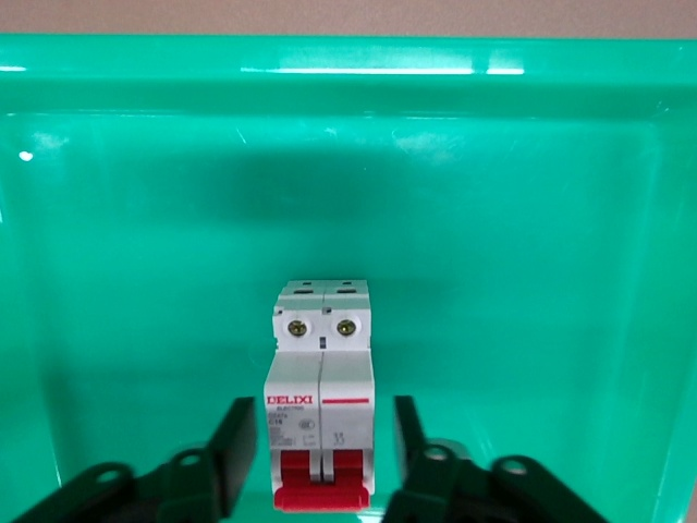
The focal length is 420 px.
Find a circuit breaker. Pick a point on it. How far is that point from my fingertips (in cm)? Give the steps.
Where the fingertips would meet: at (323, 416), depth ≈ 16.4 cm
Circuit breaker: at (321, 420), depth ≈ 13.5 cm
Ahead = object depth - fingertip depth = 13.5 - 16.4 = -2.9 cm
Right of the fingertips ≈ 0.1 cm
Down from the fingertips ≈ -0.9 cm
Straight-line distance = √(ahead² + right² + down²) = √((-2.9)² + 0.1² + (-0.9)²) = 3.0 cm
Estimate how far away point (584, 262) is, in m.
0.190
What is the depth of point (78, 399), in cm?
20.9
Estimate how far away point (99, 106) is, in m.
0.169
